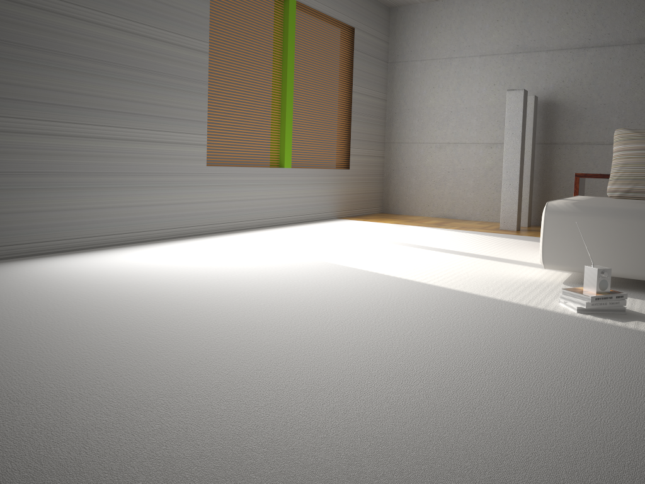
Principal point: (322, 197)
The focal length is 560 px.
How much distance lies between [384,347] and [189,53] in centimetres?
375

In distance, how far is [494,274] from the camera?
3834mm

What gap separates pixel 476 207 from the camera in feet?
25.8

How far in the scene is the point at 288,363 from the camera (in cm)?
199

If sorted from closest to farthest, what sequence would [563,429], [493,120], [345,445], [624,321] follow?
[345,445], [563,429], [624,321], [493,120]

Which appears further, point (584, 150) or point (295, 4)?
point (584, 150)

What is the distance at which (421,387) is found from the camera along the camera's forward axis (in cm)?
182

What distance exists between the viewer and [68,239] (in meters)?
4.17

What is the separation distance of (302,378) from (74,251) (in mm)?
2951

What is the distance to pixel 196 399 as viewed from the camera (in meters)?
1.66

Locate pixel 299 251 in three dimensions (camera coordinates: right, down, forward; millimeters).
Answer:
(-188, 444, 4549)

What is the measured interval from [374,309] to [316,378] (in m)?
0.97

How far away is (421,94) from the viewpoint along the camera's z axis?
826 cm

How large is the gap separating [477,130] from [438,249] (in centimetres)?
341

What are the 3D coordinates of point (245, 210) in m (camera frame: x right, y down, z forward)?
(-0.81, 0.13, 5.88)

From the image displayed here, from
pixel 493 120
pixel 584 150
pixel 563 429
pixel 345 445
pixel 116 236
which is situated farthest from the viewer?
pixel 493 120

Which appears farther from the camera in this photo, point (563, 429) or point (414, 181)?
point (414, 181)

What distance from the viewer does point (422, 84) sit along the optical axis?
825 centimetres

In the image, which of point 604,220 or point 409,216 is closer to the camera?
point 604,220

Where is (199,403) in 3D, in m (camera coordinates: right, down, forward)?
(-0.36, 0.61, 1.64)

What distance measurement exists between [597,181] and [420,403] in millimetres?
6284

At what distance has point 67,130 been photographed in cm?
411

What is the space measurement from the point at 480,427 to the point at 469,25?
23.6 feet
